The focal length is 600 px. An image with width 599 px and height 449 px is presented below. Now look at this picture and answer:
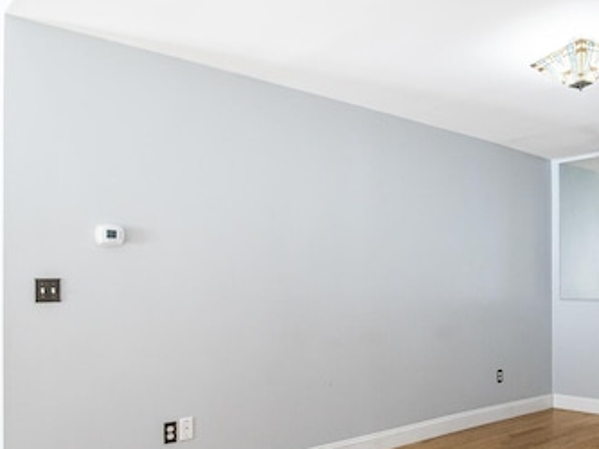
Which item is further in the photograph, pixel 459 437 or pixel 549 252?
pixel 549 252

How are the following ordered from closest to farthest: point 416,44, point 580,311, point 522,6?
point 522,6 < point 416,44 < point 580,311

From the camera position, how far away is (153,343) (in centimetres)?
325

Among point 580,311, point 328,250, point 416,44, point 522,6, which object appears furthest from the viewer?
point 580,311

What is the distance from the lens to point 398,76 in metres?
3.58

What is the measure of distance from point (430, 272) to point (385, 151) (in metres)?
0.97

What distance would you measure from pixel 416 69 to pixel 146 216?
5.54 feet

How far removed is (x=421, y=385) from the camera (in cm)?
432

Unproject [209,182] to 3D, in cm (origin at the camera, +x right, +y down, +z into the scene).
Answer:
(-48, -23, 351)

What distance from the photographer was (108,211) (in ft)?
10.5

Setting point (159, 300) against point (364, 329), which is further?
point (364, 329)

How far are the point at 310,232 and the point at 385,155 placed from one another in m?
0.89

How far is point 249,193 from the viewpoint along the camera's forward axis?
364cm

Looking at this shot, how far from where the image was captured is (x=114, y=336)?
3.15 meters

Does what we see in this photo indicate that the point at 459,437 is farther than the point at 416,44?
Yes

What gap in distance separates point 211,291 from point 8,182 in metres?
1.08

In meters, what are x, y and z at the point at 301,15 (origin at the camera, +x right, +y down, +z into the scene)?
(0.03, -0.95, 2.87)

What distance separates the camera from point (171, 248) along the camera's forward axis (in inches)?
132

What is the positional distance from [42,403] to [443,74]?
2.71 meters

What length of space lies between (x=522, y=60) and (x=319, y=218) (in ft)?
5.11

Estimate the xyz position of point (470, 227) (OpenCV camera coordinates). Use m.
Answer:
(1.41, 0.02, 4.78)

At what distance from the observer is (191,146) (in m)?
3.47

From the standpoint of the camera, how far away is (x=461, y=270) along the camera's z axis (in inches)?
184
